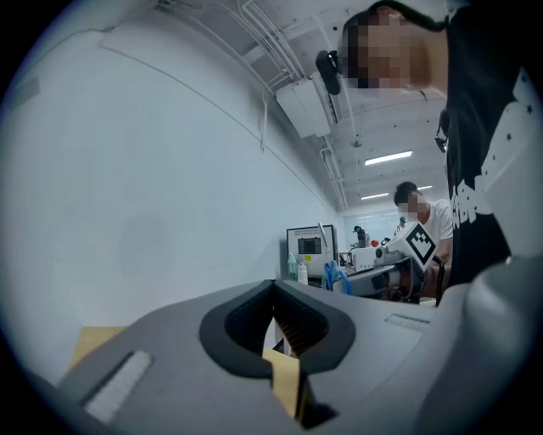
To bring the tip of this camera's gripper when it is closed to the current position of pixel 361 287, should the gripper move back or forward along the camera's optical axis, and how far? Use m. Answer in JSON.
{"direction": "forward", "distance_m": 0.038}

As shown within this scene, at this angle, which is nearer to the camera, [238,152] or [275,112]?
[238,152]

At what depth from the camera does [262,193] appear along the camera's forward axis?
117.8 cm

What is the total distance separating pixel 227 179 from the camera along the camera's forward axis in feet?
2.810

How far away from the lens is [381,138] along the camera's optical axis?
256.2 cm

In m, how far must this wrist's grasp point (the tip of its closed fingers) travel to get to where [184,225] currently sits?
0.649

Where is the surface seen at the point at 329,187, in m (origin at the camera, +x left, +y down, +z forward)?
(-2.241, -1.130, 4.632)

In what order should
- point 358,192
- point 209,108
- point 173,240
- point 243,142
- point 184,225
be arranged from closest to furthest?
1. point 173,240
2. point 184,225
3. point 209,108
4. point 243,142
5. point 358,192

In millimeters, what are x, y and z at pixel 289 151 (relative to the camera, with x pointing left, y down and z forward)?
(-300, -1072, 1970)

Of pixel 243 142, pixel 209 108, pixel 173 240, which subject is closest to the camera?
pixel 173 240

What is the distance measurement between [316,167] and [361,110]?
1928 millimetres

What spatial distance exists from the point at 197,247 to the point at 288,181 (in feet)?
4.717

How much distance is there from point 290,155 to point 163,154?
6.023 ft

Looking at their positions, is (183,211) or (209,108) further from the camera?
(209,108)

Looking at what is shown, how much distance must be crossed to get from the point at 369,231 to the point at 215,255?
21.619ft

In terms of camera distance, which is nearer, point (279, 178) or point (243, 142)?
point (243, 142)

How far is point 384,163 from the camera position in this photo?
11.555ft

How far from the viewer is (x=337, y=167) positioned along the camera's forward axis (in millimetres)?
2800

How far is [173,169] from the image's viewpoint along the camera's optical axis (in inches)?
21.76

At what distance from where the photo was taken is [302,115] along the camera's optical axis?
1.605m

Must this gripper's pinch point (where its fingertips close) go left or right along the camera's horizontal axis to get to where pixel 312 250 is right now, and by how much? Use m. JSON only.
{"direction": "right", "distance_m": 0.347}

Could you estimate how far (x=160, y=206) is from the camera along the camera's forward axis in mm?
490

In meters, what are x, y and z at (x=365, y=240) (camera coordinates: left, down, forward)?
(-1.041, 0.270, 1.227)

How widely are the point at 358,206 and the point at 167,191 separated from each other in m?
6.943

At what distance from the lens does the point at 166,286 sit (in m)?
0.444

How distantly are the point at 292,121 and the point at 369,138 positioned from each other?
262.2 centimetres

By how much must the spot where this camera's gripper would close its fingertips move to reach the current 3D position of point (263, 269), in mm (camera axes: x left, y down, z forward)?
(75, 391, 912)
